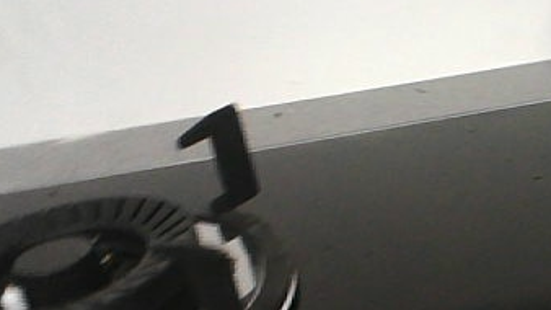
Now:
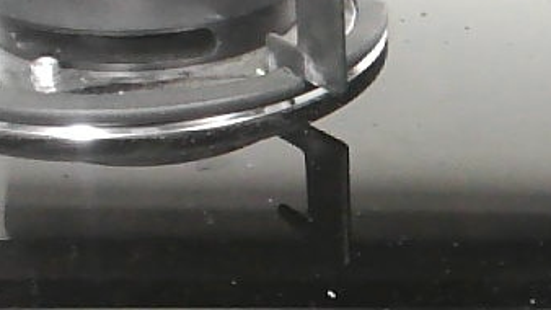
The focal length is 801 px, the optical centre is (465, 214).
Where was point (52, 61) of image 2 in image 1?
out of view
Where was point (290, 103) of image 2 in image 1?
out of view
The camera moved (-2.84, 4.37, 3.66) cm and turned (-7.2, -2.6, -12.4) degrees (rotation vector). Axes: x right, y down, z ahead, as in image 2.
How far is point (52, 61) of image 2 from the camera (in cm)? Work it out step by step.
Same point in image 1: out of view, so can't triangulate
Depth by eye ≈ 27.4 cm
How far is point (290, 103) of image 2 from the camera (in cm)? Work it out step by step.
Same point in image 1: out of view, so can't triangulate
Depth by eye ≈ 27.9 cm
